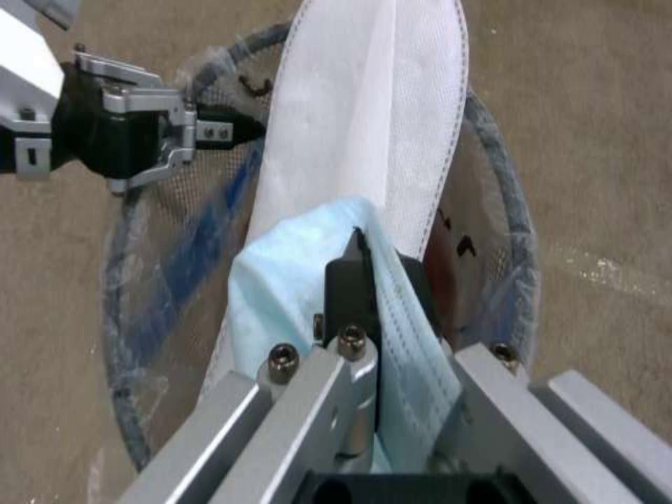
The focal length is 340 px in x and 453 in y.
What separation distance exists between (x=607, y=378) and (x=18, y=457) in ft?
2.90

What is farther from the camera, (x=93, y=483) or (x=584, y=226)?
(x=584, y=226)

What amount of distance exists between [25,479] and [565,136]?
101.8cm

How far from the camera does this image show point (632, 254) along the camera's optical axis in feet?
2.06

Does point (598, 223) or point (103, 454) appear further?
point (598, 223)

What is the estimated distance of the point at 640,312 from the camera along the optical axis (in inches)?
23.26

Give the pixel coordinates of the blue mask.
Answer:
[294, 280]

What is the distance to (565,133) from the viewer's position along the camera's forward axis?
712 mm

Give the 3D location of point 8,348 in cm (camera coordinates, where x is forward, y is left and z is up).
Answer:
(51.1, 50.2, -11.2)

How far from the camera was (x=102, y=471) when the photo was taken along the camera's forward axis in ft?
1.51

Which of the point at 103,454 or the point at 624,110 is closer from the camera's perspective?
the point at 103,454

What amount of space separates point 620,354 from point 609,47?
570mm

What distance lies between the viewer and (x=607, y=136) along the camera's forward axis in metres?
0.71

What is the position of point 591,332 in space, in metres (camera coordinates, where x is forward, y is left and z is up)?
(0.576, -0.428, -0.104)

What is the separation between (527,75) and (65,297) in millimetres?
958

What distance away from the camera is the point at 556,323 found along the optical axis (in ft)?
1.90

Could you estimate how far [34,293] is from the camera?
54.3cm

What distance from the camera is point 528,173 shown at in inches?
26.41
